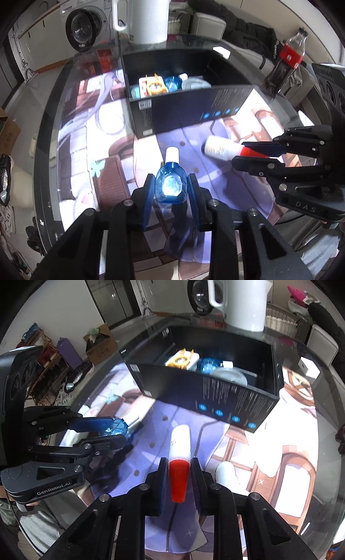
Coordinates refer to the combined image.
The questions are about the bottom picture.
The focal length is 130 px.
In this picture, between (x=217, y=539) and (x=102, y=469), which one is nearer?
(x=217, y=539)

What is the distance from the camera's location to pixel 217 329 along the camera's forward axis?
152 millimetres

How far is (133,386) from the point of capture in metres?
0.220

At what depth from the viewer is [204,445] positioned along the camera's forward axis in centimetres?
15.6

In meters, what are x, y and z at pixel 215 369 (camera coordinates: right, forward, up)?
(0.060, 0.195, 0.099)

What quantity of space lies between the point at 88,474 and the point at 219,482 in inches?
7.33

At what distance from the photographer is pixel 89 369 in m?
0.600

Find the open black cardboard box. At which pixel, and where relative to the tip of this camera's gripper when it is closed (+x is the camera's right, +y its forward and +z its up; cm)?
(237, 407), offset (5.9, -0.4, 5.9)

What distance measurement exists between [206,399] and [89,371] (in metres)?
0.784

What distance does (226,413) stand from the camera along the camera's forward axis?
0.476 ft

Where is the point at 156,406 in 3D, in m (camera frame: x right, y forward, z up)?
(-0.033, 0.191, 0.033)

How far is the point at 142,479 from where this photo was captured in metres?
0.149

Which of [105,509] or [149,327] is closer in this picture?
[105,509]

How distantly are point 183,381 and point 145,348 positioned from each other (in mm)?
89

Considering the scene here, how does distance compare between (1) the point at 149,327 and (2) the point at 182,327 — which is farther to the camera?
(1) the point at 149,327

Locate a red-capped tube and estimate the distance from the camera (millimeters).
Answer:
(180,450), 124 millimeters

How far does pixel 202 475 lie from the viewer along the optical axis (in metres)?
0.091

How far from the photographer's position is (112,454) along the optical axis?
170 millimetres

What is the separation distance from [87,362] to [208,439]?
875mm
